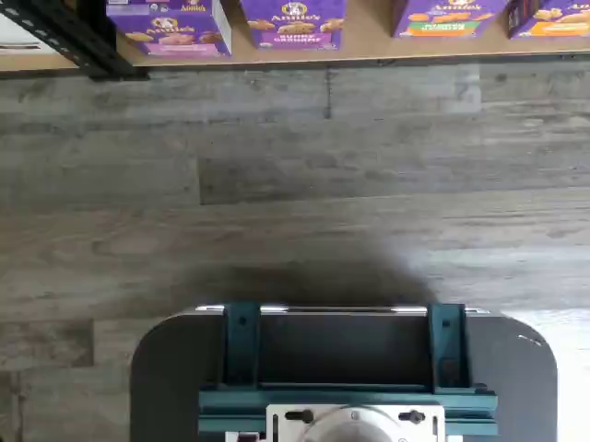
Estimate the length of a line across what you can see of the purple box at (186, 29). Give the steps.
True span ~ 17.0 cm
Edges: (119, 29), (230, 29)
Apparent span = 230 - 119 = 111 px
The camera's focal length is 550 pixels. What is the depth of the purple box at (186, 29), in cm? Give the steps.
Depth = focal length * true span / apparent span = 550 * 17.0 / 111 = 84.2 cm
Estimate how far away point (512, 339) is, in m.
0.661
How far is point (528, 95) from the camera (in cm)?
98.2
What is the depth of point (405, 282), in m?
0.980
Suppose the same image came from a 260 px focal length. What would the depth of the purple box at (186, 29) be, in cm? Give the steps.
Depth = focal length * true span / apparent span = 260 * 17.0 / 111 = 39.8 cm
